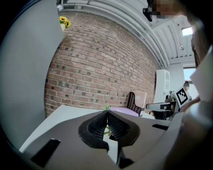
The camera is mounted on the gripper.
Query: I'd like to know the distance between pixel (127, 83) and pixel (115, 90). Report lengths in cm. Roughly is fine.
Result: ~24 cm.
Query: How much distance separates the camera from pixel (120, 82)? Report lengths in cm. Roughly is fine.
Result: ~71 cm.
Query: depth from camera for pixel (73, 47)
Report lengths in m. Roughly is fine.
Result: ~0.46 m.
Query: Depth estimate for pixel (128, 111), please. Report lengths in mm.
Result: ~601 mm.
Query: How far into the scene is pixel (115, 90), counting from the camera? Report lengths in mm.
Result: ~685 mm.
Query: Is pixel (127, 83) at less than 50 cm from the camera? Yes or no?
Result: No.
